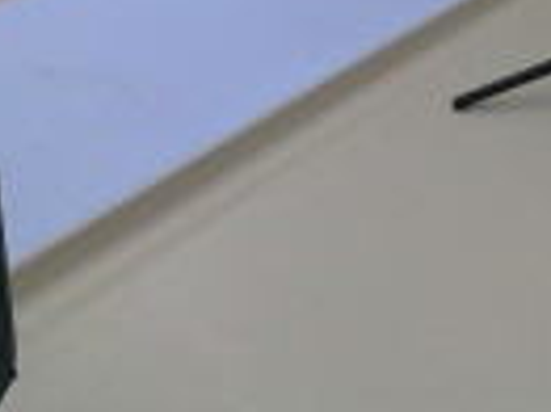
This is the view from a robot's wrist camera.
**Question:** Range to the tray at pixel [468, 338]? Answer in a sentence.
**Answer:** The camera is 222 millimeters from the tray at pixel [468, 338].

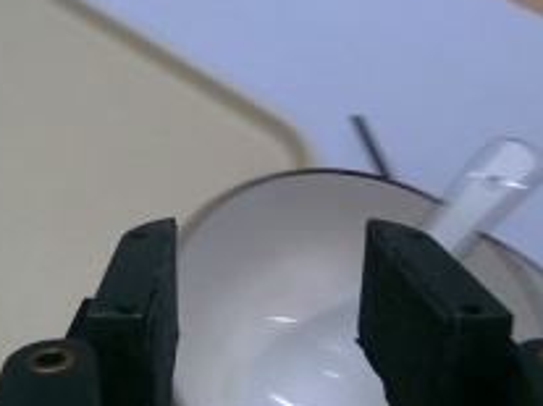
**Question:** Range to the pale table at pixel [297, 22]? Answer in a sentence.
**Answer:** The camera is 362 millimeters from the pale table at pixel [297, 22].

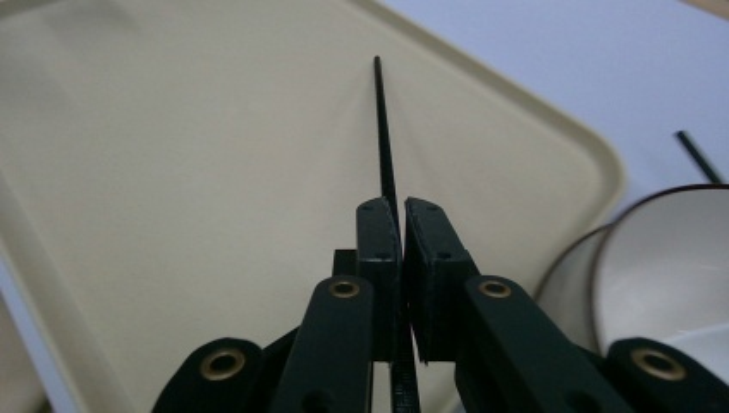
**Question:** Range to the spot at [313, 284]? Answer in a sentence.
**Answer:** The camera is 164 millimeters from the spot at [313, 284].

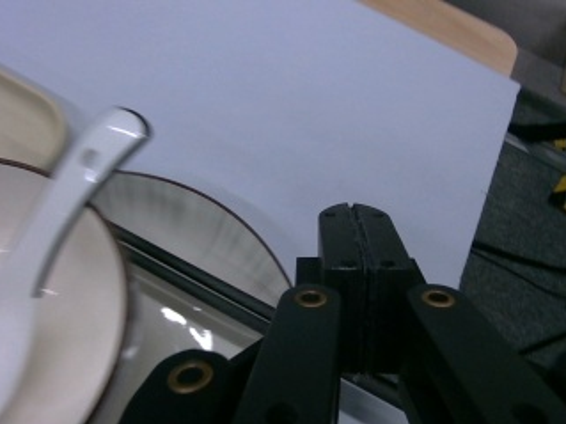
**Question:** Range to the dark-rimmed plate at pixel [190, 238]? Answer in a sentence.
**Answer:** The camera is 188 millimeters from the dark-rimmed plate at pixel [190, 238].

